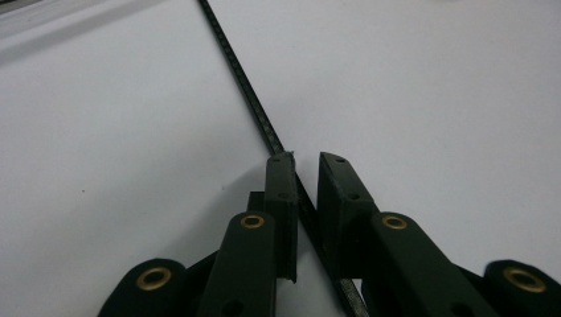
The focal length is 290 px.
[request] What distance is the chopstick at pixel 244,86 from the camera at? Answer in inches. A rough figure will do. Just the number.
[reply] 5
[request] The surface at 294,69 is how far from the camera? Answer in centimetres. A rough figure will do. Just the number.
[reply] 14
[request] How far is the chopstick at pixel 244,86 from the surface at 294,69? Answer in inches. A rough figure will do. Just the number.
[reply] 1
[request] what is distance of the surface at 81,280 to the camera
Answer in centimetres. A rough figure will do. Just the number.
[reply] 9
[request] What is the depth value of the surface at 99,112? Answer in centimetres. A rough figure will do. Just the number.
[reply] 12
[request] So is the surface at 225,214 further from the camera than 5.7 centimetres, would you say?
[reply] yes
